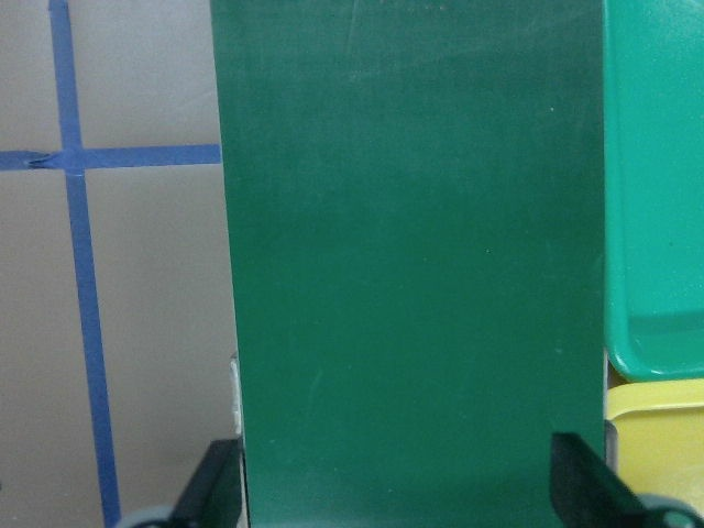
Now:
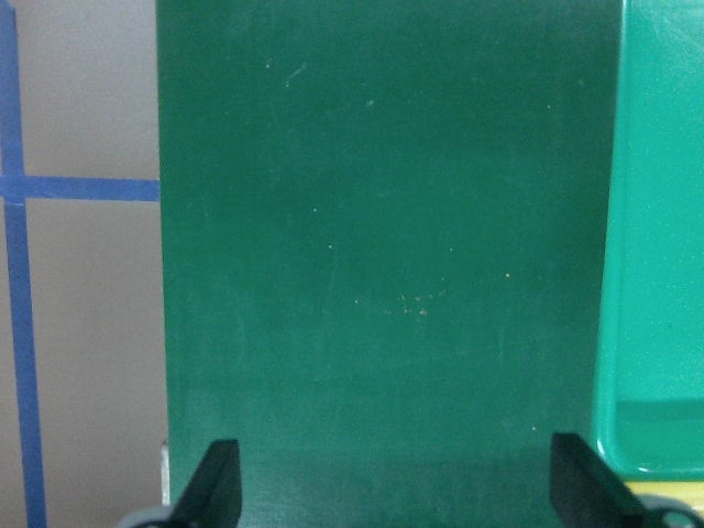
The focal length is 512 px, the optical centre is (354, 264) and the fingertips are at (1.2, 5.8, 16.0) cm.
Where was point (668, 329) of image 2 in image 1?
[670, 247]
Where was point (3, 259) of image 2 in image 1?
[67, 225]
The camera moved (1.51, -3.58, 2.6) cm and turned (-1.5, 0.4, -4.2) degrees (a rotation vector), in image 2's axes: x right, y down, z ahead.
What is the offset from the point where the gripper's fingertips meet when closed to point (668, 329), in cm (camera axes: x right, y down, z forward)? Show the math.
Match in image 1: (670, 247)
Lens distortion: small
Corrected for the turn = (670, 247) rotated by (1.5, -0.4, 4.2) degrees = (666, 257)
Shift in y = 257 - 329 = -72 px
Pixels from centre = 257 - 264 = -7 px
Depth = (focal length * move down - pixels from centre * move ahead) / shift = (512 * (-3.58) - (-7) * 2.6) / (-72) = (-1832.96 - (-18.2)) / (-72) = -1814.76 / (-72) = 25.2 cm
Right of the camera = (x - centre x) * depth / focal length = (668 - 354) * 25.2 / 512 = 15.5 cm
Down from the camera = (y - centre y) * depth / focal length = (329 - 264) * 25.2 / 512 = 3.2 cm
From the fingertips = (right, down, depth) - fingertips = (15.5, 3.2, 25.2) - (1.2, 5.8, 16.0) = (14.3, -2.6, 9.2) cm
Between the fingers? no
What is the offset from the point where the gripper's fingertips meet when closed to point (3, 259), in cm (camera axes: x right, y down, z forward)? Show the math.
Match in image 1: (67, 225)
Lens distortion: small
Corrected for the turn = (67, 225) rotated by (1.5, -0.4, 4.2) degrees = (66, 190)
Shift in y = 190 - 259 = -69 px
Pixels from centre = 190 - 264 = -74 px
Depth = (focal length * move down - pixels from centre * move ahead) / shift = (512 * (-3.58) - (-74) * 2.6) / (-69) = (-1832.96 - (-192.4)) / (-69) = -1640.56 / (-69) = 23.8 cm
Right of the camera = (x - centre x) * depth / focal length = (3 - 354) * 23.8 / 512 = -16.3 cm
Down from the camera = (y - centre y) * depth / focal length = (259 - 264) * 23.8 / 512 = -0.2 cm
From the fingertips = (right, down, depth) - fingertips = (-16.3, -0.2, 23.8) - (1.2, 5.8, 16.0) = (-17.5, -6.0, 7.8) cm
Between the fingers? no
